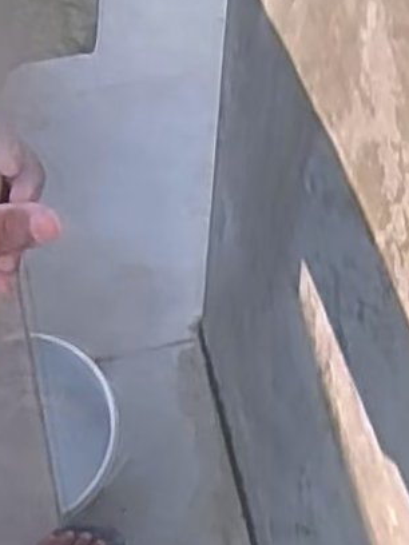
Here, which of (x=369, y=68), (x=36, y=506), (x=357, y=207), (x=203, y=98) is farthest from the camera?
(x=203, y=98)

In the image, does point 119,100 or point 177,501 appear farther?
point 119,100

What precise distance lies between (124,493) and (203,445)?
0.527ft

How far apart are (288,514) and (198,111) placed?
3.106 feet

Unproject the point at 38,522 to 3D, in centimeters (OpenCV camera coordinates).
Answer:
(-22.5, 33.7, 125.1)

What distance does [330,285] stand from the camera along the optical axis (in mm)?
559

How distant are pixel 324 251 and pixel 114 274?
1.122 meters

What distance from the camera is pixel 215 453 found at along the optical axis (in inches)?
63.81

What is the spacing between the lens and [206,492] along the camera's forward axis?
1598mm

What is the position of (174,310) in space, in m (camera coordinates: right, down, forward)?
(-0.055, 0.068, 1.647)

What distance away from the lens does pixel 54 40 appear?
0.400 m

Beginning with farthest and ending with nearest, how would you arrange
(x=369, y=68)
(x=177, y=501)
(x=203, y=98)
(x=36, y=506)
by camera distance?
1. (x=203, y=98)
2. (x=177, y=501)
3. (x=36, y=506)
4. (x=369, y=68)

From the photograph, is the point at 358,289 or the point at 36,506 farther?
the point at 36,506

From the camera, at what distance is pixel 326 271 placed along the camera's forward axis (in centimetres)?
56.5

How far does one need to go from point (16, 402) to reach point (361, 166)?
92.9cm

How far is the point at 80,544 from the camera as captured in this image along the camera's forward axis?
1.216 metres

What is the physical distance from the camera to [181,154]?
5.753 feet

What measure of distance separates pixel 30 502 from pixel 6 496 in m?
0.037

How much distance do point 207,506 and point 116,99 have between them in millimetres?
823

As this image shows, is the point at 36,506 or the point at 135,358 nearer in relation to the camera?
the point at 36,506

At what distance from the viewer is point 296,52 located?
1.680 feet

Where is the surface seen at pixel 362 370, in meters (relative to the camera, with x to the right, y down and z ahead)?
(0.093, 0.057, 0.531)

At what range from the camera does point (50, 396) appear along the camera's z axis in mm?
1610
